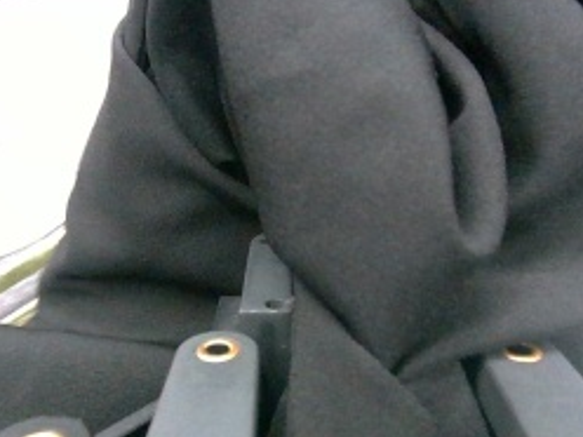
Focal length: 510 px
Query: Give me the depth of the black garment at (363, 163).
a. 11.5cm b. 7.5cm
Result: b
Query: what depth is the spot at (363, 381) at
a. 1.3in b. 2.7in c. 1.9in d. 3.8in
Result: b
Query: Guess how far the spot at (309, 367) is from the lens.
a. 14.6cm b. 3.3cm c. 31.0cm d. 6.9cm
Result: d
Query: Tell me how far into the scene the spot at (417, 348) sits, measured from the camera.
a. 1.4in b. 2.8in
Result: b
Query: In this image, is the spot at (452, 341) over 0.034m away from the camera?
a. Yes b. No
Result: a
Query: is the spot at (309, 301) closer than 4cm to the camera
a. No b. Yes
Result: a
